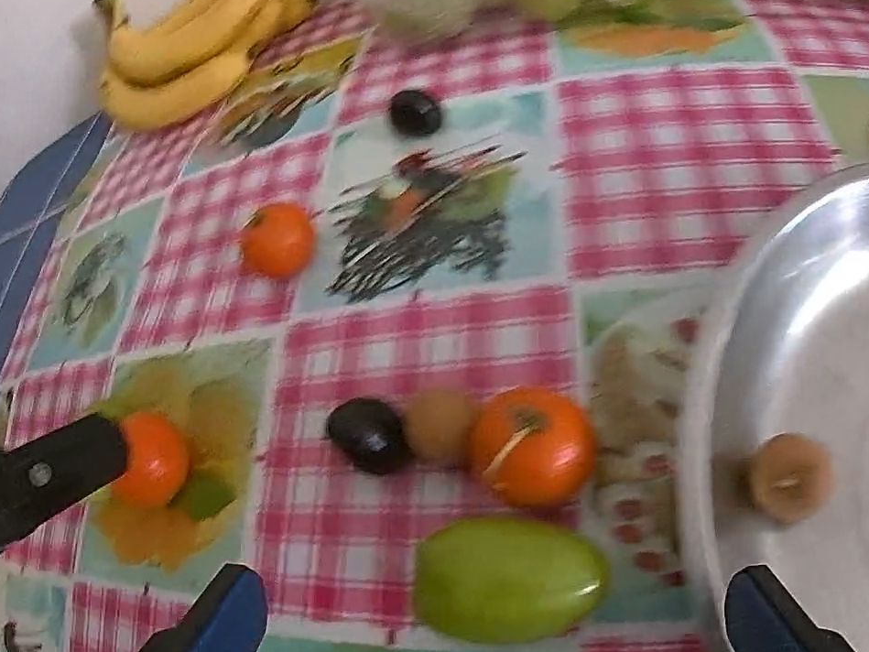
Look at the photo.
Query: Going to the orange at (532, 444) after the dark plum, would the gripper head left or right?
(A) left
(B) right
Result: B
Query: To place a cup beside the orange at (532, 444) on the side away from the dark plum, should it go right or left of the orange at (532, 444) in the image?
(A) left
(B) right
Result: B
